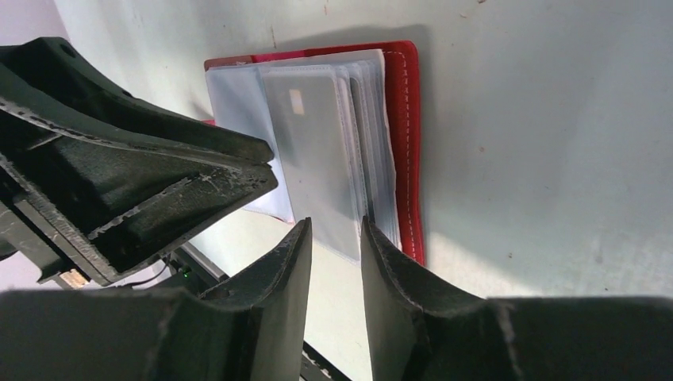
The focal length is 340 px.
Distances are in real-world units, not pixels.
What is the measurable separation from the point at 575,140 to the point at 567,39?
0.027m

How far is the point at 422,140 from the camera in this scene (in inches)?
5.16

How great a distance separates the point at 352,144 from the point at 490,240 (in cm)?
6.3

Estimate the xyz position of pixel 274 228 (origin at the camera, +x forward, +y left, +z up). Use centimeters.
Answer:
(24.9, 4.7, -2.8)

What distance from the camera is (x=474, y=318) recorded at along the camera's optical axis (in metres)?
0.037

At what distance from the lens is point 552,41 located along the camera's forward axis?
0.091m

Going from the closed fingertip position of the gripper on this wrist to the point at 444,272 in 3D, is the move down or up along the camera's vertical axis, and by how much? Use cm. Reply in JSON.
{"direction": "down", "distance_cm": 1.9}

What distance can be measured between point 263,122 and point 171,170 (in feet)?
0.189

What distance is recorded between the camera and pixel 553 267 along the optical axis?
0.114 metres

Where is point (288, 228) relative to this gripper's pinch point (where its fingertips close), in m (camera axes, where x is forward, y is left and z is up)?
(0.084, 0.033, -0.009)

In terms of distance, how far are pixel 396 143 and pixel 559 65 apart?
0.058 meters

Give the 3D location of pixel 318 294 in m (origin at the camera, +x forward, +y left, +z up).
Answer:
(0.241, 0.015, -0.073)

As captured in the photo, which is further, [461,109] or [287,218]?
[287,218]

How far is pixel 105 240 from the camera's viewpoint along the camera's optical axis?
0.477ft

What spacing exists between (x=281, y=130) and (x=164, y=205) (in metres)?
0.064

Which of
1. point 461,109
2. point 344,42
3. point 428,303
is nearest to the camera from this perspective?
point 428,303

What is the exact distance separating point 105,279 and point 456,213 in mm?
150

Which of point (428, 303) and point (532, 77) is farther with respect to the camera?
point (532, 77)

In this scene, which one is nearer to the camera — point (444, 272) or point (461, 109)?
point (461, 109)

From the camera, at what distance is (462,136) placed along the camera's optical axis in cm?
11.9

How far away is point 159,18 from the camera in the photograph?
25.1 centimetres

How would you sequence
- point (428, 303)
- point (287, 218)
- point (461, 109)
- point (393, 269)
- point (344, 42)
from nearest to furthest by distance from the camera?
1. point (428, 303)
2. point (393, 269)
3. point (461, 109)
4. point (344, 42)
5. point (287, 218)

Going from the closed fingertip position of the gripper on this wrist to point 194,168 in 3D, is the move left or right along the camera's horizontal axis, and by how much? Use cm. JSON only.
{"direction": "left", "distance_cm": 6.3}

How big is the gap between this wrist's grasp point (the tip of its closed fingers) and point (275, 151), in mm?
68

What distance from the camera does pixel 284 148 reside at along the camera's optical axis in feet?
0.572

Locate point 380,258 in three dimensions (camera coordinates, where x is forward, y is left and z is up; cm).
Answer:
(9.8, -1.2, -1.9)

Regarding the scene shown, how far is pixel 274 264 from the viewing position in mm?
93
